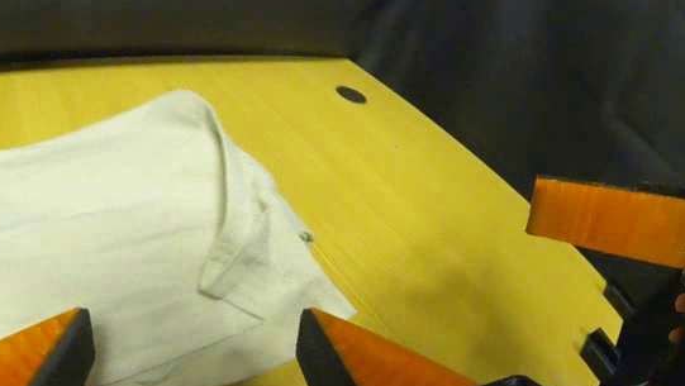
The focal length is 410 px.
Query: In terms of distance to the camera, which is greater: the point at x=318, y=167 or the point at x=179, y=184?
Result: It's the point at x=318, y=167.
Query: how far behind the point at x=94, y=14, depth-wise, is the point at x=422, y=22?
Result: I'd say 42.3cm.
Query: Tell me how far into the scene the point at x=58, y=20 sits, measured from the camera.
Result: About 30.5cm from the camera.
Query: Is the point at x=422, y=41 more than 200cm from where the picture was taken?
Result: No
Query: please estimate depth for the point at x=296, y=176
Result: Somewhere near 39.7cm.
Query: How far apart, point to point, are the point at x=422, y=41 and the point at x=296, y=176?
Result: Around 54.1cm, point to point.
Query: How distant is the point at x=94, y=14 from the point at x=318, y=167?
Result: They're about 30.9cm apart.
